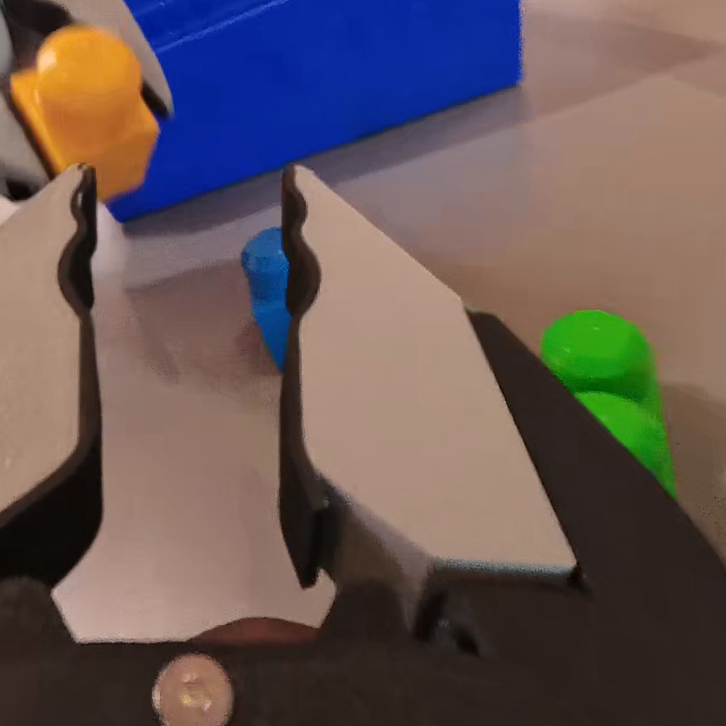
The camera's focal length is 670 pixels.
Is the surface at (509, 7) more remote from the camera than the surface at (94, 64)?
a: Yes b: No
a: Yes
Give me the range from the camera to the surface at (82, 196).
a: 0.211 meters b: 0.055 meters c: 0.108 meters
c: 0.108 meters
how far away is the surface at (354, 589) from the camera in this shot
a: 0.120 meters b: 0.066 meters c: 0.218 meters d: 0.037 meters
b: 0.066 meters
Depth comparison between the surface at (170, 563) and the surface at (313, 485): which is farther?
a: the surface at (170, 563) b: the surface at (313, 485)
a: the surface at (170, 563)
What distance is there between the surface at (170, 563) and the surface at (112, 321)?
a: 0.303 meters b: 0.075 meters c: 0.151 meters d: 0.610 meters
c: 0.151 meters
